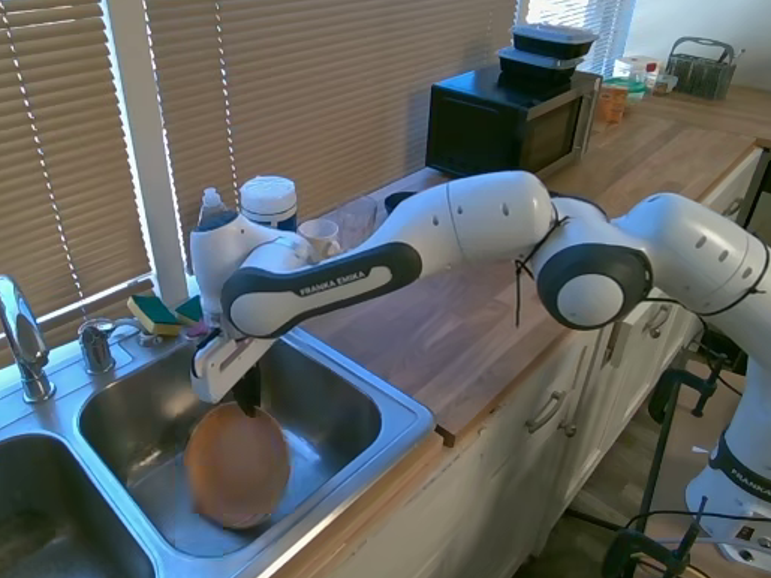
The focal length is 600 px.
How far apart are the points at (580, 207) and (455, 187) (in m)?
0.161
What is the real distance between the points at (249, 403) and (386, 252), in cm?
40.5
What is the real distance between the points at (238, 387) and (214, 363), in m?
0.112
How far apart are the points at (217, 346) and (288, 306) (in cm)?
18.8
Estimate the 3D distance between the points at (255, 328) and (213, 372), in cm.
14.7
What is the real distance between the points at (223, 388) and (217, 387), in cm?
1.6
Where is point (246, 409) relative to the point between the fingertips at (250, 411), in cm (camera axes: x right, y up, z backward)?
-0.6, 0.6, 1.3
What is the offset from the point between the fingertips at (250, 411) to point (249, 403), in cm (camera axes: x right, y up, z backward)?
0.1, 2.0, 2.9
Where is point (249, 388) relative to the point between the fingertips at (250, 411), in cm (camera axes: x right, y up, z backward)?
0.2, 4.6, 3.6
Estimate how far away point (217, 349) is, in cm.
87.2
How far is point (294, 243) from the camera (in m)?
0.841
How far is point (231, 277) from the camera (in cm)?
84.3
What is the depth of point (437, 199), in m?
0.736
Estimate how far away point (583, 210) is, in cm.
74.3
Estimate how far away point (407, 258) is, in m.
0.717
